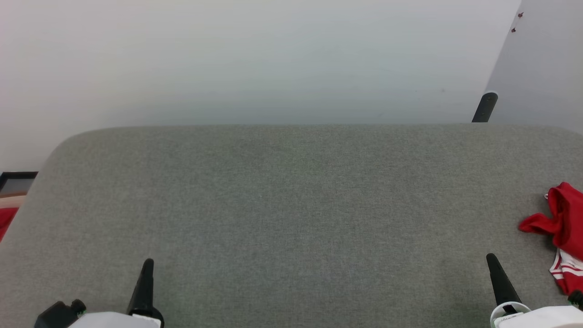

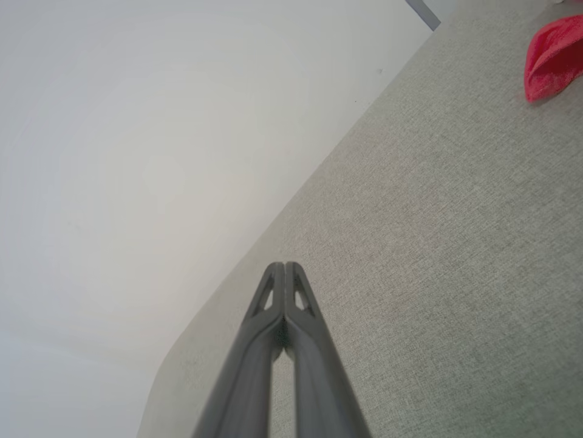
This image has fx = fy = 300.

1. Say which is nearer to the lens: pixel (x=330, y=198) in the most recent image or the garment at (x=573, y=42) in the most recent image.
garment at (x=573, y=42) in the most recent image
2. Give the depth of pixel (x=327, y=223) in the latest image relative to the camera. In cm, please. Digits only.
31.8
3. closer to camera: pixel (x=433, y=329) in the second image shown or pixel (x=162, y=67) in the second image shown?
pixel (x=433, y=329) in the second image shown
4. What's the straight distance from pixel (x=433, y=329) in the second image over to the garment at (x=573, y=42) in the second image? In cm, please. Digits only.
16.6
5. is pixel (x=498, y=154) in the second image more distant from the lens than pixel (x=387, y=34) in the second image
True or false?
False.
